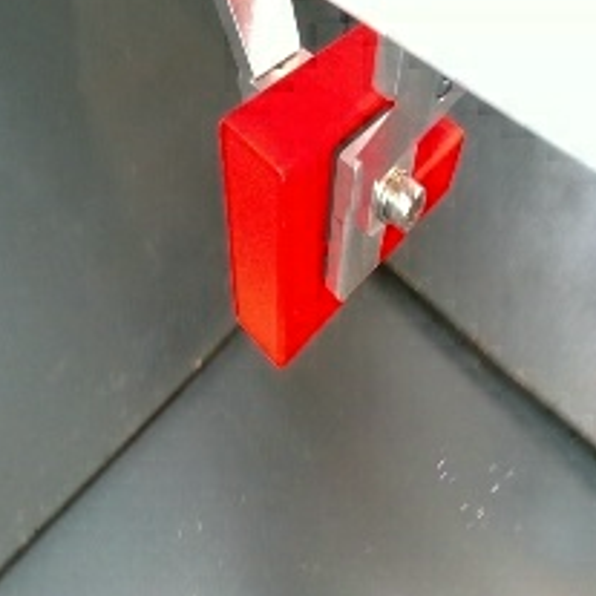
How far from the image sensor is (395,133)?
124mm

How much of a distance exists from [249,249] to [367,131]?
4.2 cm

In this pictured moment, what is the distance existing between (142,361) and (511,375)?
18.6 centimetres

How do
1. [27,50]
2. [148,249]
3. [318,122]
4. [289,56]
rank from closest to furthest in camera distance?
[318,122] → [289,56] → [27,50] → [148,249]

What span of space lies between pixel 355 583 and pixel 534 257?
0.472ft

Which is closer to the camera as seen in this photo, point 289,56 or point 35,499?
point 289,56

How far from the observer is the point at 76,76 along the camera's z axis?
18.2 cm

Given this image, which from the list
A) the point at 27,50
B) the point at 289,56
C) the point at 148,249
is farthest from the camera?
the point at 148,249

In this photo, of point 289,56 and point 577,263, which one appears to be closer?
point 289,56

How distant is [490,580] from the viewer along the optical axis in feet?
0.62

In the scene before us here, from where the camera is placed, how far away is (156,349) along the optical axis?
0.677ft

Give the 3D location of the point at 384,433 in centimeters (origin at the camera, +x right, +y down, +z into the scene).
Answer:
(4.2, 4.9, 21.7)

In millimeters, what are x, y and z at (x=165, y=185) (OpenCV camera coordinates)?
(-61, -38, 206)

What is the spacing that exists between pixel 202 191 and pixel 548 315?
17.3 cm

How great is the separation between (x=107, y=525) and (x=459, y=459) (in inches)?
6.35

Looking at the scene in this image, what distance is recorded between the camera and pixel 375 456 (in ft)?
0.69

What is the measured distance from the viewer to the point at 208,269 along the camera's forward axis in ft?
0.72

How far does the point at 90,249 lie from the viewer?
18.8 cm

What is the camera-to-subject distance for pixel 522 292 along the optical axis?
8.86 inches

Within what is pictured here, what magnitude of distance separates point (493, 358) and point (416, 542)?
83 mm

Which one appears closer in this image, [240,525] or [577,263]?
[240,525]

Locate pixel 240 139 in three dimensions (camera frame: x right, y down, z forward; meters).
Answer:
(-0.015, -0.031, 0.118)

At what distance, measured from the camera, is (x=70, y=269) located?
183mm
